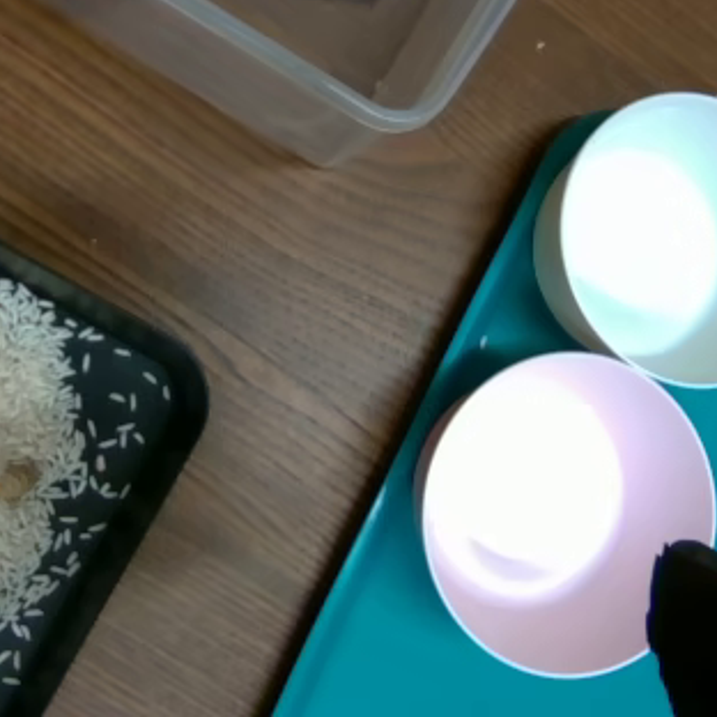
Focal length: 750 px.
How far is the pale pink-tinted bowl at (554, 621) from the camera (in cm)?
28.8
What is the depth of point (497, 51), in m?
0.344
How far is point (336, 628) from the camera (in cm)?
30.4
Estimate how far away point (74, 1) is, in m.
0.286
